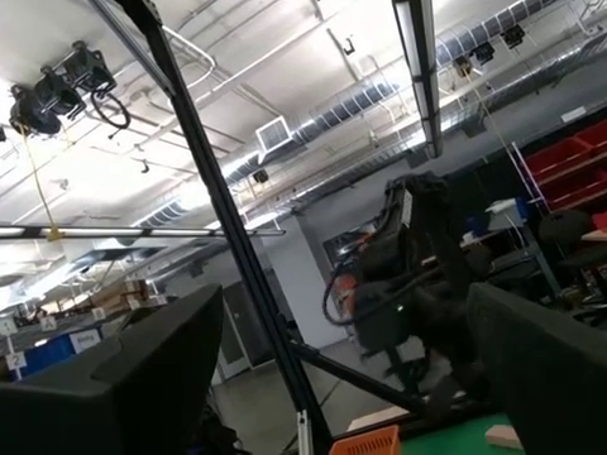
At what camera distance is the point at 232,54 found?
9.204 feet

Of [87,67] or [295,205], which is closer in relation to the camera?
[87,67]

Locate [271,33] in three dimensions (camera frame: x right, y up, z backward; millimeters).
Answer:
(-217, 1305, -2755)

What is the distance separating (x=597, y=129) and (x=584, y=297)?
4.968 feet

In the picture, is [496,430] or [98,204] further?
[98,204]

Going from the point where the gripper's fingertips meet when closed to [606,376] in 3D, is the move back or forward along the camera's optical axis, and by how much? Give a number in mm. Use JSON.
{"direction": "back", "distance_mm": 46}

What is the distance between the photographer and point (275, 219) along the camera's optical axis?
179.84 inches

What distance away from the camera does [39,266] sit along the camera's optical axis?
4101mm

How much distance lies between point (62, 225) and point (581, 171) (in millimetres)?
4642

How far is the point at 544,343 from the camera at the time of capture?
7.6 cm

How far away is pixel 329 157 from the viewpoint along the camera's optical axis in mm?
4498

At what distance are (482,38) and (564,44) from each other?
0.94 meters

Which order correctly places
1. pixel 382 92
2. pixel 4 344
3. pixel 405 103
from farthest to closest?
pixel 405 103 > pixel 382 92 > pixel 4 344

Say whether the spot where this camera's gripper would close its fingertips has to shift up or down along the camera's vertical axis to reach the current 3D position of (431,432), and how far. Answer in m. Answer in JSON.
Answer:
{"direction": "down", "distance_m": 0.318}

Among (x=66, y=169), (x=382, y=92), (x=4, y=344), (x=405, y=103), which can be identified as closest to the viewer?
(x=4, y=344)

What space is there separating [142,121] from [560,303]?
11.552ft

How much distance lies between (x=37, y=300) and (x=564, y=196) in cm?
505.7

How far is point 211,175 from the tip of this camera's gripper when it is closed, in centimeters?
74.9

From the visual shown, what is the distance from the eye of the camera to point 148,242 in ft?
14.19

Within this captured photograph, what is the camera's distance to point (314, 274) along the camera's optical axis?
439.8 centimetres

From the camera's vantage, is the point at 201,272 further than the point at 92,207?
Yes

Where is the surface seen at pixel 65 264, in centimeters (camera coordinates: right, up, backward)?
(-236.3, -36.9, -404.5)

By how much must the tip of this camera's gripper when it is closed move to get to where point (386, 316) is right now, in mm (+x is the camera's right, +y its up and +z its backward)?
(80, -78, -338)

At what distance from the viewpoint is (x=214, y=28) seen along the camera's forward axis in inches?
100.19

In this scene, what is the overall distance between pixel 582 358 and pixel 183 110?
2.866 feet

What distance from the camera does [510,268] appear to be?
344.9cm

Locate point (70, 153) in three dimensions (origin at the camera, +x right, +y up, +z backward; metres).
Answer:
(-1.681, 0.533, -2.944)
